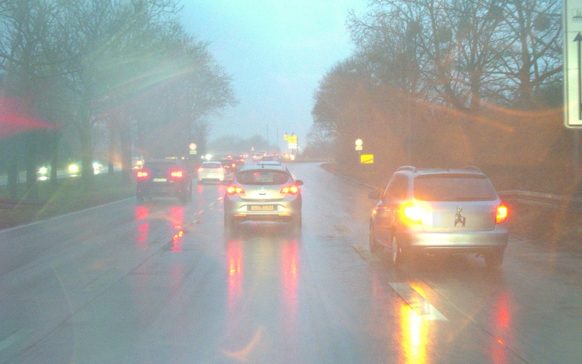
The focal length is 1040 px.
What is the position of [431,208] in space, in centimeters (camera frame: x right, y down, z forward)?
(193, 36, 1432)

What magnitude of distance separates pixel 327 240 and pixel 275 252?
1244 millimetres

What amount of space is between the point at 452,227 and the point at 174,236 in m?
8.65

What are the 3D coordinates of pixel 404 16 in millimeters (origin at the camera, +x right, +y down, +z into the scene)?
(2339, -3397, 21483)

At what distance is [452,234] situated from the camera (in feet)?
47.0

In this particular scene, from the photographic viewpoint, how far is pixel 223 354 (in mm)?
21419

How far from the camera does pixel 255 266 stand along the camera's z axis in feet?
72.4

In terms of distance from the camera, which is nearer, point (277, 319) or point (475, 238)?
point (475, 238)

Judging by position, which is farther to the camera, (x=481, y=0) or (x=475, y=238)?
(x=481, y=0)

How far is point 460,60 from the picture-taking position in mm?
21597

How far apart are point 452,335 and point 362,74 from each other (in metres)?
8.54

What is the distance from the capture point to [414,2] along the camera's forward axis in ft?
70.7

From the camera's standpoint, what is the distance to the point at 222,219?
71.0 ft

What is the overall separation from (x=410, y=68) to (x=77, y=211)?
752 centimetres

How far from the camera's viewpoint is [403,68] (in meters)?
21.6

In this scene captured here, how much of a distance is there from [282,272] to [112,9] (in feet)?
21.4

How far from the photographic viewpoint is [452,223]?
46.9ft

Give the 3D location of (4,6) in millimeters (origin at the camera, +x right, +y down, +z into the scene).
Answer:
(-5853, -3570, 21271)

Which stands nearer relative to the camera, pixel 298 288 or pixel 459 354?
pixel 459 354

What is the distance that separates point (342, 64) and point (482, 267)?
830 centimetres

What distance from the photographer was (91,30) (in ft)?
70.2
